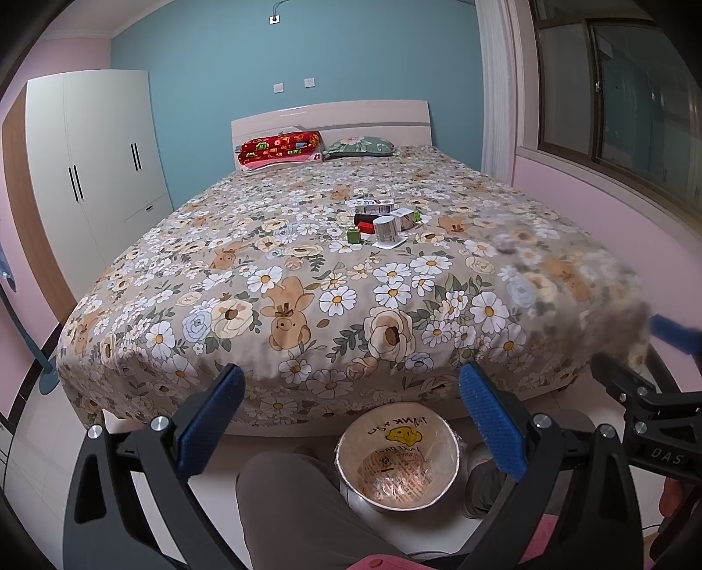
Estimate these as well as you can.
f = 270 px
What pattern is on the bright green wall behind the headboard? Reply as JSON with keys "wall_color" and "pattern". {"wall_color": "blue, not bright green", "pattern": "none, it's plain"}
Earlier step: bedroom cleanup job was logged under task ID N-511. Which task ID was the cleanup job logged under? The cleanup job was logged under task ID N-511.
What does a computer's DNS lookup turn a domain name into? An IP address
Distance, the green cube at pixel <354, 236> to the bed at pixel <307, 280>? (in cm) 19.5
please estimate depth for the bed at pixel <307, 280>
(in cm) 51.2
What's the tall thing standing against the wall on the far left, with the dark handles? It's a white wardrobe.
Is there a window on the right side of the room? Yes, there is.
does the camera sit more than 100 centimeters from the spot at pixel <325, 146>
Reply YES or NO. YES
